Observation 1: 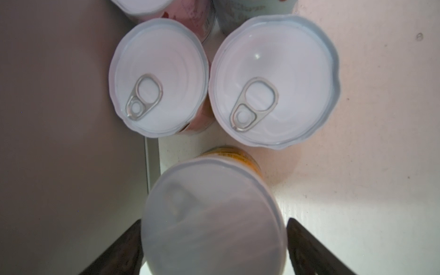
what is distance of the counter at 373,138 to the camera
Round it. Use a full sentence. The counter at 373,138 has a depth from the camera of 14 centimeters.
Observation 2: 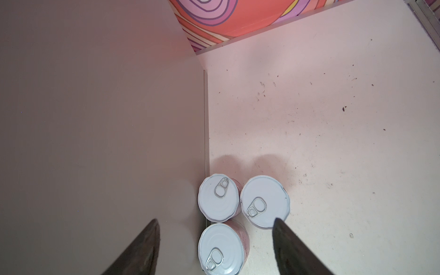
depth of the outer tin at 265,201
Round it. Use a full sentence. The distance from the camera to the outer tin at 265,201 is 25 centimeters.
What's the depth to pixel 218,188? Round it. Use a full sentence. From the viewpoint of this photo, pixel 218,188 is 28 centimeters away.
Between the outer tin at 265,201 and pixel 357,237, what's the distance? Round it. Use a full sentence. The vector from the outer tin at 265,201 to pixel 357,237 has a length of 15 centimeters.
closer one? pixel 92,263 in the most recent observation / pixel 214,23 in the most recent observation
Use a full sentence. The nearer to the camera, of pixel 92,263 in the most recent observation and pixel 214,23 in the most recent observation, is pixel 92,263 in the most recent observation.
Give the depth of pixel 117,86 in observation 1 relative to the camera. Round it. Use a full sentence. In camera coordinates, pixel 117,86 in observation 1 has a depth of 11 centimeters.
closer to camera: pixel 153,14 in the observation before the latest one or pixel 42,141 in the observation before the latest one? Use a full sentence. Weighing pixel 153,14 in the observation before the latest one against pixel 42,141 in the observation before the latest one for camera distance, the nearer is pixel 42,141 in the observation before the latest one.
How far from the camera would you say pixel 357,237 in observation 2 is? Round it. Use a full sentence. By my estimate, pixel 357,237 in observation 2 is 25 centimeters from the camera.
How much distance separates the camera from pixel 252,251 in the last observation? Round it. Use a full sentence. The range from the camera to pixel 252,251 in the last observation is 29 centimeters.
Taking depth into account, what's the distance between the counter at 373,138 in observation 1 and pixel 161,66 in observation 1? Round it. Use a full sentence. The distance of the counter at 373,138 in observation 1 from pixel 161,66 in observation 1 is about 18 centimeters.
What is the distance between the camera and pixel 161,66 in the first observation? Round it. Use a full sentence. The range from the camera to pixel 161,66 in the first observation is 11 centimeters.
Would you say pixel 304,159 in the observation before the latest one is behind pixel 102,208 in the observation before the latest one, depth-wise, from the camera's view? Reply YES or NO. YES
